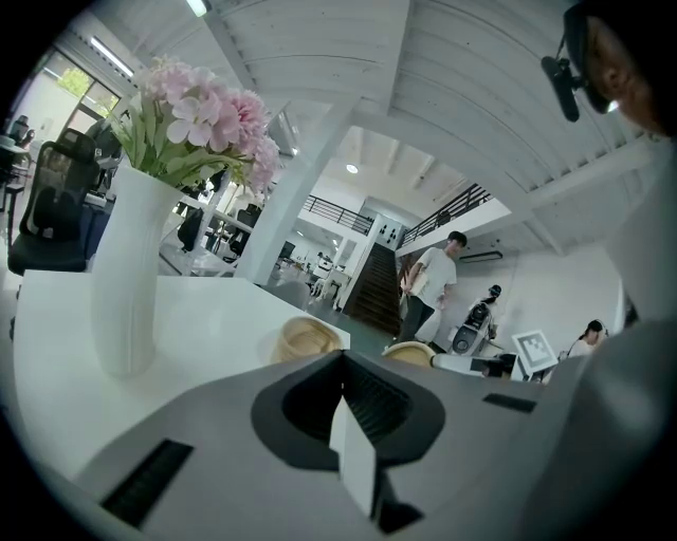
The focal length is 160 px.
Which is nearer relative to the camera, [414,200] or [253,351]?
[253,351]

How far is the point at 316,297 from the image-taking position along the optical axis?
331.1 centimetres

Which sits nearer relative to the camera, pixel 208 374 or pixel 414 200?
pixel 208 374

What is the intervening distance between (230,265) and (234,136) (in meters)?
1.536

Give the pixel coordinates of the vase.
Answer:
[129, 264]

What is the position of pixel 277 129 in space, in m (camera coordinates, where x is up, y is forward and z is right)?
(1.168, 1.010, -0.498)

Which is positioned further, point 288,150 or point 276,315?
point 288,150

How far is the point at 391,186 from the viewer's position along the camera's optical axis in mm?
4426

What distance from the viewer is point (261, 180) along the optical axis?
0.143 meters

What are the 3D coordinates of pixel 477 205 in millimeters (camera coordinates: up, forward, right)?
(1313, 2459, 2787)

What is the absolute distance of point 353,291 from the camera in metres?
3.086

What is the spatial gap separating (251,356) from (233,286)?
0.396 meters

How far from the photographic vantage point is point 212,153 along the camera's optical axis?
96 millimetres

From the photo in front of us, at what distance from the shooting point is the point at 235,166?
13.9cm

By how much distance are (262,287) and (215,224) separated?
1612 mm

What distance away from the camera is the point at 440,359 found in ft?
0.657

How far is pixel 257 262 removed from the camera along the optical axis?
1.199 meters

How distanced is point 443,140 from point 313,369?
7.053ft

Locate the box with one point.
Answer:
(307, 340)
